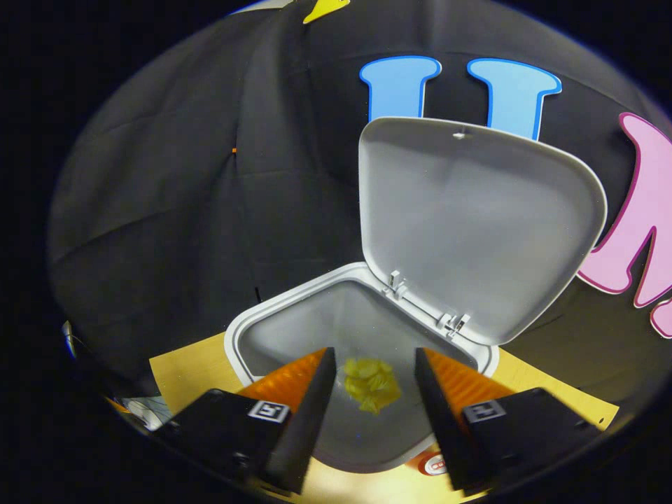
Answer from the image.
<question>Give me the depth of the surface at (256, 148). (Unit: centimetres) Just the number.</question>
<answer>44.4</answer>
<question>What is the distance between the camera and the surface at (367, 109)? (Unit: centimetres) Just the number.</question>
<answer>32.4</answer>
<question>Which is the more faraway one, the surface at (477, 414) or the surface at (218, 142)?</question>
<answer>surface at (218, 142)</answer>
